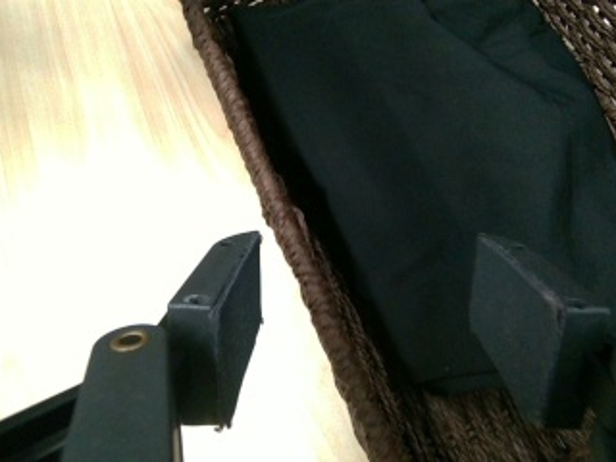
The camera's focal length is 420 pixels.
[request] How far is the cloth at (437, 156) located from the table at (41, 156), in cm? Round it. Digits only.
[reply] 27
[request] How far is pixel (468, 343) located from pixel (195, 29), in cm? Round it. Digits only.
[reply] 19
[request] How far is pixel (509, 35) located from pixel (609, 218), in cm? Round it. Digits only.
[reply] 15
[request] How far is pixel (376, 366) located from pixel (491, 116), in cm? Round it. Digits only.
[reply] 15
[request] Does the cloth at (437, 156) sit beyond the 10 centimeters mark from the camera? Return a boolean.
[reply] true
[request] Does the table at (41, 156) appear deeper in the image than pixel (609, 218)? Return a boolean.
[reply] true
